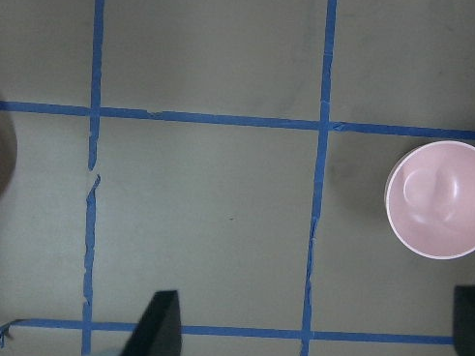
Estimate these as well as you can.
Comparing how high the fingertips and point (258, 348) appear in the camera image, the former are higher.
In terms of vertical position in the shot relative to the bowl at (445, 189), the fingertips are further down.
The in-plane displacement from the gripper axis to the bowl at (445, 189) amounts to 16.6 cm to the right and 3.4 cm down.
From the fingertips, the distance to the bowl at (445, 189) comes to 37.4 cm.
